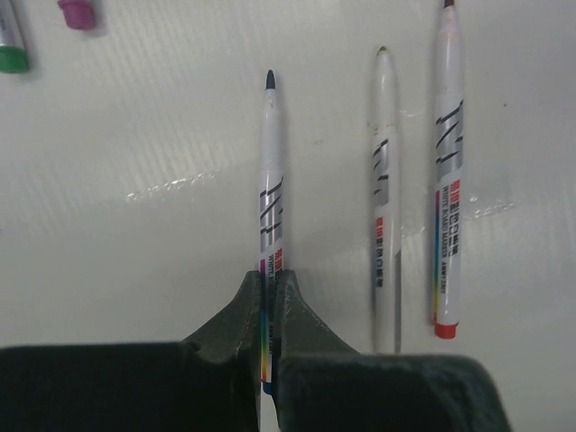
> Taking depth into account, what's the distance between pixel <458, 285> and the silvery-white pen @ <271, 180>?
Approximately 3 inches.
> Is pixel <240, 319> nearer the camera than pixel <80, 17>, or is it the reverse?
Pixel <240, 319>.
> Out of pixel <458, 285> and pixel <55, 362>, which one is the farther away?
Pixel <458, 285>.
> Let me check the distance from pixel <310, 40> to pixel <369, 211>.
Approximately 3 inches.
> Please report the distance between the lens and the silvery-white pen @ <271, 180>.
Approximately 5 inches.
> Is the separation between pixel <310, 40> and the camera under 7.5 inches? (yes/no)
Yes.
